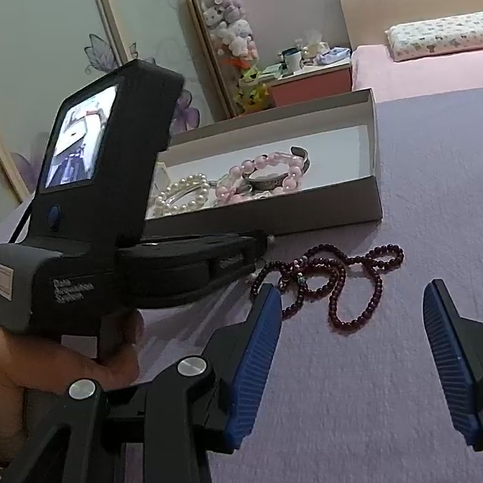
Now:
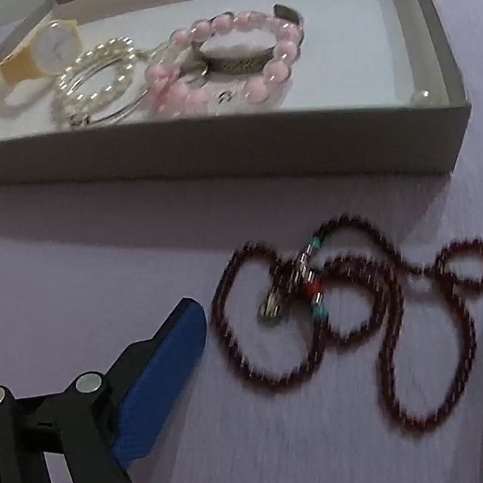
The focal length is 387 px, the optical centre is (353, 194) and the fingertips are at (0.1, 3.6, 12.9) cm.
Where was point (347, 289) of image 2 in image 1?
[318, 274]
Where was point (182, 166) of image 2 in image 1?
[238, 232]
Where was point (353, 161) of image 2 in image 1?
[326, 219]
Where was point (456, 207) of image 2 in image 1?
[383, 234]
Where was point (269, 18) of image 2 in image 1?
[286, 155]
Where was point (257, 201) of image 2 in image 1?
[278, 245]
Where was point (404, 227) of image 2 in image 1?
[352, 246]
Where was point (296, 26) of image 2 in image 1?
[301, 158]
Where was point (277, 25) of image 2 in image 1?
[289, 158]
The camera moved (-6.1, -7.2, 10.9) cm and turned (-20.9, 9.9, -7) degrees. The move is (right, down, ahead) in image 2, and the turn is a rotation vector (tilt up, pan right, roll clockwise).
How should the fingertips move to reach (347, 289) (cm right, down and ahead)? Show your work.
In image 1: (318, 274)
Lens distortion: small
With the camera's turn undone = (318, 274) rotated by (20.9, -9.9, 7) degrees = (248, 122)
Shift in y = 122 - 289 = -167 px
Pixels from centre = 122 - 194 = -72 px
Depth = (focal length · move down - pixels from centre · move ahead) / shift = (387 · (-7.2) - (-72) · 10.9) / (-167) = (-2786.4 - (-784.8)) / (-167) = -2001.6 / (-167) = 12.0 cm
Right of the camera = (x - centre x) · depth / focal length = (347 - 353) · 12.0 / 387 = -0.2 cm
Down from the camera = (y - centre y) · depth / focal length = (289 - 194) · 12.0 / 387 = 2.9 cm
Offset = (right, down, depth) - fingertips = (-0.2, 2.9, 12.0) - (0.1, 3.6, 12.9) = (-0.3, -0.7, -0.9) cm
Between the fingers? yes
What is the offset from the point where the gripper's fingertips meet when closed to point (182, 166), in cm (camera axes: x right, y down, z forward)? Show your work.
In image 1: (238, 232)
Lens distortion: significant, but it mostly cancels in the depth
With the camera's turn undone = (238, 232) rotated by (20.9, -9.9, 7) degrees = (158, 65)
Shift in y = 65 - 166 = -101 px
Pixels from centre = 65 - 194 = -129 px
Depth = (focal length · move down - pixels from centre · move ahead) / shift = (387 · (-7.2) - (-129) · 10.9) / (-101) = (-2786.4 - (-1406.1)) / (-101) = -1380.3 / (-101) = 13.7 cm
Right of the camera ≈ -6.5 cm
Down from the camera ≈ -1.1 cm
Offset = (right, down, depth) - fingertips = (-6.5, -1.1, 13.7) - (0.1, 3.6, 12.9) = (-6.6, -4.7, 0.8) cm
Between the fingers? no
